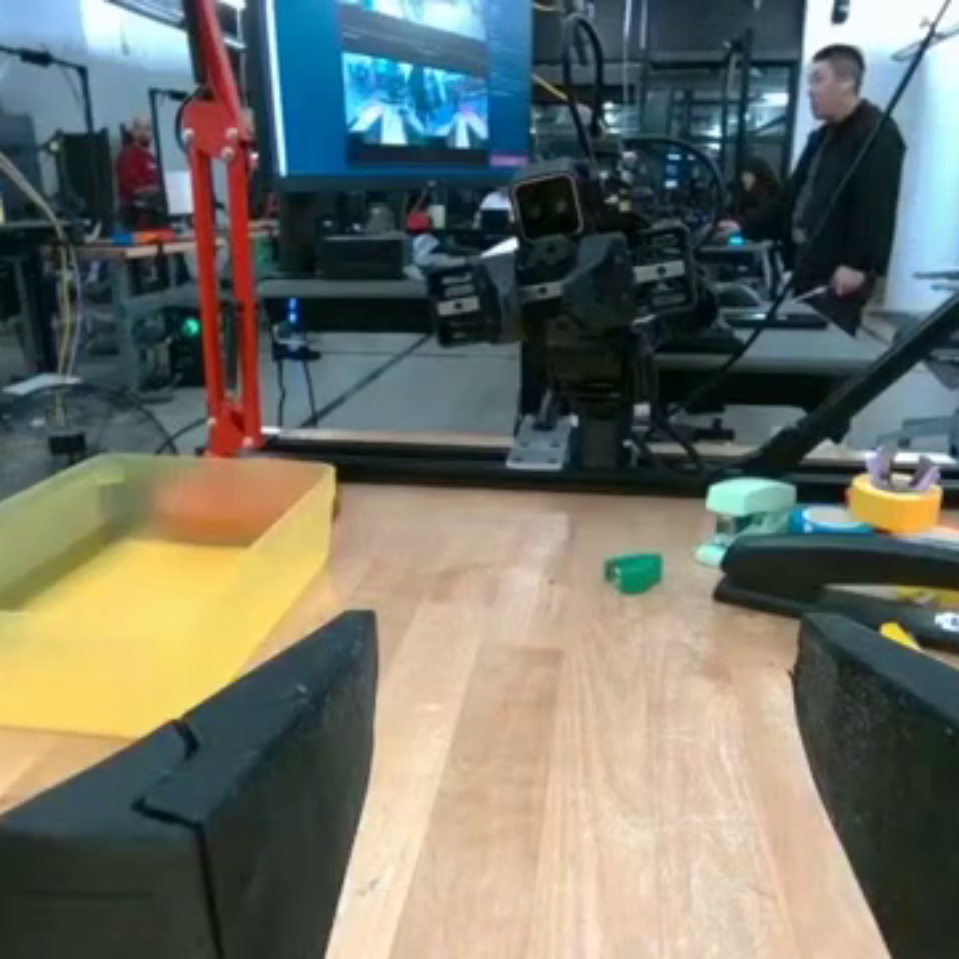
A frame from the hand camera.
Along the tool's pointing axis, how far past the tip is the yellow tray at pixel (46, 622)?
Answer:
9.9 inches
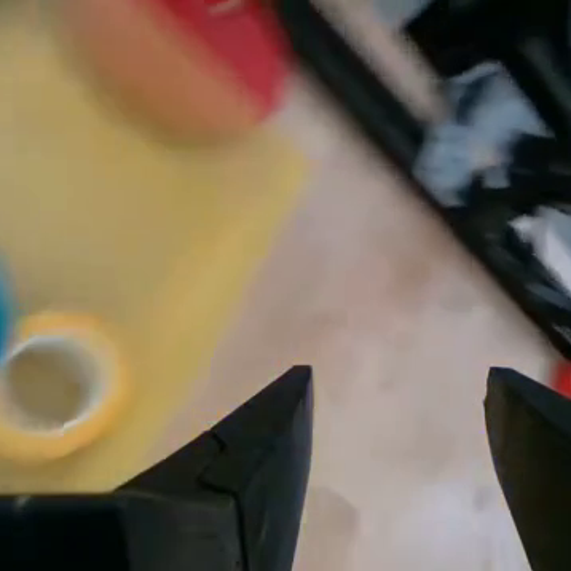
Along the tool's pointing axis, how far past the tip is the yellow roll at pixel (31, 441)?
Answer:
2.7 inches
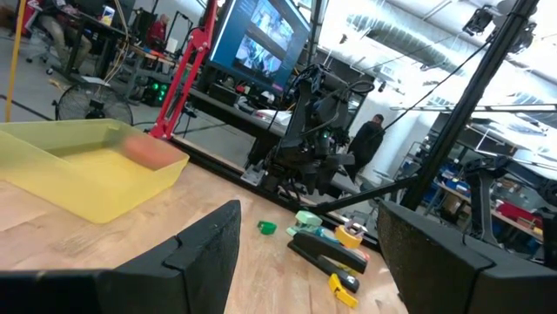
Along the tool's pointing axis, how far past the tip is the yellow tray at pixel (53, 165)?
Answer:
9.4 inches
